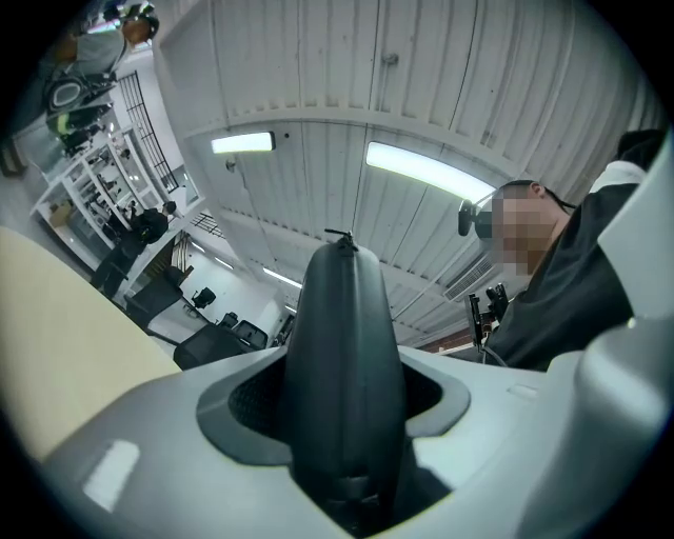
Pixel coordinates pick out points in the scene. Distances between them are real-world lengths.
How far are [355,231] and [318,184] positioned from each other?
0.845 metres

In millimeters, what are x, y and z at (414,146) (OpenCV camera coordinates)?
(724, -1141, 1179)

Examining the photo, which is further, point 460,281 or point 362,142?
point 460,281

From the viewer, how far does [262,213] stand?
2916 mm

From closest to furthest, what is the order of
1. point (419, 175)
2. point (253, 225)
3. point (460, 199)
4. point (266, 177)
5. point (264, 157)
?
point (419, 175) < point (460, 199) < point (264, 157) < point (266, 177) < point (253, 225)

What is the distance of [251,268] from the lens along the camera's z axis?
5.389 metres

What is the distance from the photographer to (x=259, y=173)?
2.159 metres

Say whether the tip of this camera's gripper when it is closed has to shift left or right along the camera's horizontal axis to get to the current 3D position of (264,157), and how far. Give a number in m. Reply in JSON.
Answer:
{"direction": "left", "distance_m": 1.037}

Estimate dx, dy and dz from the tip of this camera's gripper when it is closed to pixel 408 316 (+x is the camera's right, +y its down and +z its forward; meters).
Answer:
(1.737, 1.109, 3.503)

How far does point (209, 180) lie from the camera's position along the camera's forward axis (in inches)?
108.80

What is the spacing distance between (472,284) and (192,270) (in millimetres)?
7778

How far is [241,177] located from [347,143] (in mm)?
2051

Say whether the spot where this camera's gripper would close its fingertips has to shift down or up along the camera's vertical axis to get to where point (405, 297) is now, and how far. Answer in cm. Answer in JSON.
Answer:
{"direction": "down", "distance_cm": 52.7}

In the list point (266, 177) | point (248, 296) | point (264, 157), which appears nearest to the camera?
point (264, 157)

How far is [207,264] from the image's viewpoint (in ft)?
18.751

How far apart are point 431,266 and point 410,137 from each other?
68.95 inches

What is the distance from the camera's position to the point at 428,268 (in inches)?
88.77

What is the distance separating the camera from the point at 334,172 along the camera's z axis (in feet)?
5.691

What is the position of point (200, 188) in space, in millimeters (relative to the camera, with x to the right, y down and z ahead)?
(-3025, -1785, 2670)

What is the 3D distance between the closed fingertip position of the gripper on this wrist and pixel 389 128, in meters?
1.759

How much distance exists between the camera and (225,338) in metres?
1.099

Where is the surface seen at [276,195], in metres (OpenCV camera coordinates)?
(-0.999, -1.226, 2.411)

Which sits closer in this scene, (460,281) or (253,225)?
(460,281)

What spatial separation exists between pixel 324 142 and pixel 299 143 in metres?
0.340

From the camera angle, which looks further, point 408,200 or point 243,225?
point 243,225

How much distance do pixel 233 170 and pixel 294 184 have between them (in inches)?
36.16

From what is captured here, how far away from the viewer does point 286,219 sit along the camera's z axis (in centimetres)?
277.3
